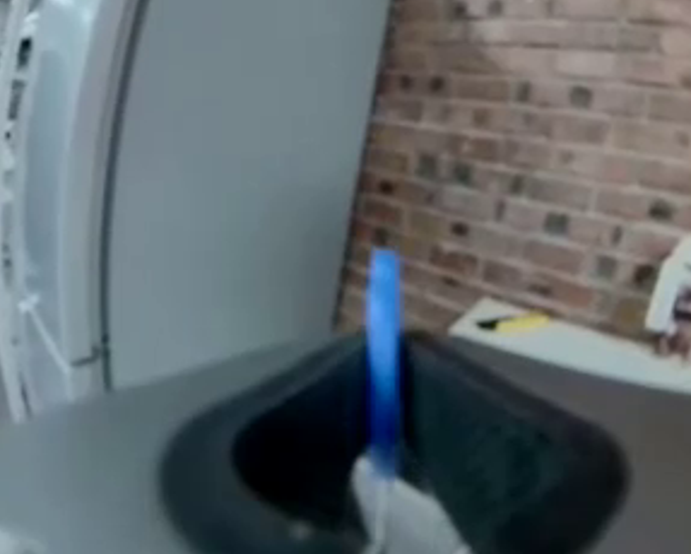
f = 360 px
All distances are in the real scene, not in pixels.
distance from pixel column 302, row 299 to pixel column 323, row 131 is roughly 12.8 inches
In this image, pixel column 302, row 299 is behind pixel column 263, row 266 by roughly 4.7 inches.
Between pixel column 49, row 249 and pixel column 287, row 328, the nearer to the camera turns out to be pixel column 49, row 249.
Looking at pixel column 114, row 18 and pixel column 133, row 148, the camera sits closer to pixel column 114, row 18.
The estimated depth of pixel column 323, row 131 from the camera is 23.5 inches.
